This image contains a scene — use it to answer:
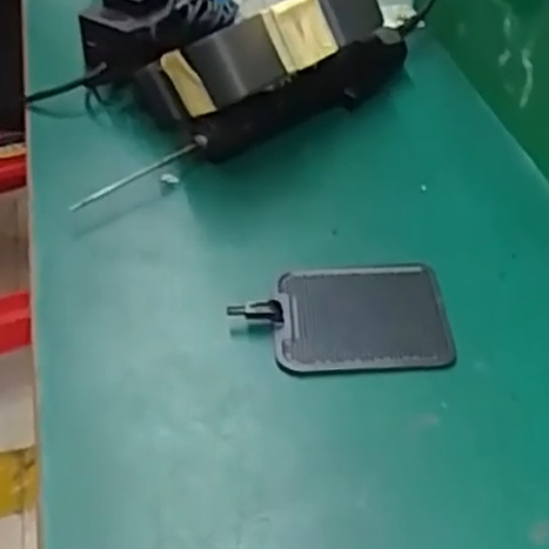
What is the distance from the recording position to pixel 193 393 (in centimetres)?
44.9

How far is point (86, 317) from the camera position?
48.9cm

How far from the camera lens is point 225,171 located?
593mm

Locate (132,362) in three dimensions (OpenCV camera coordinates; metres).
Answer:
(-0.075, 0.046, 0.463)

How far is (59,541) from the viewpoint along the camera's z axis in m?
0.39

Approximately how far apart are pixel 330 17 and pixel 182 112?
4.90 inches

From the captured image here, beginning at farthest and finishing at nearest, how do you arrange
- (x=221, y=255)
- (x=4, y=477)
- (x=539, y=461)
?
1. (x=4, y=477)
2. (x=221, y=255)
3. (x=539, y=461)

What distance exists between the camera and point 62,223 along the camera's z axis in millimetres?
540

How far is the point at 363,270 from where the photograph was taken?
51.3 centimetres

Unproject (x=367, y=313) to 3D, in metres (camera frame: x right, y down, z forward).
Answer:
(0.054, 0.022, 0.484)

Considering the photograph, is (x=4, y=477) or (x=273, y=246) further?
(x=4, y=477)

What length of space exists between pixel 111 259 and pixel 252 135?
0.14 m

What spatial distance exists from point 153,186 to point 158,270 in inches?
3.35

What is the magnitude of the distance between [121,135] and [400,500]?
340mm

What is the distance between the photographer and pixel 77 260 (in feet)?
1.72

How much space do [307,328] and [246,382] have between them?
4.9 cm

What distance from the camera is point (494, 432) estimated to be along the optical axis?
1.410ft

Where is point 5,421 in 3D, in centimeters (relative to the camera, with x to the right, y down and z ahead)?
(-42.0, 22.8, 139.0)

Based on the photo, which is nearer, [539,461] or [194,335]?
[539,461]

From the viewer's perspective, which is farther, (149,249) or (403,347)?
(149,249)

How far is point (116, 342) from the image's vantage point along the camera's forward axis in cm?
47.4

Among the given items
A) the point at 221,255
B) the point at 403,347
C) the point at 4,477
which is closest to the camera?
the point at 403,347

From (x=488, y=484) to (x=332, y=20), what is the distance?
32.9 cm
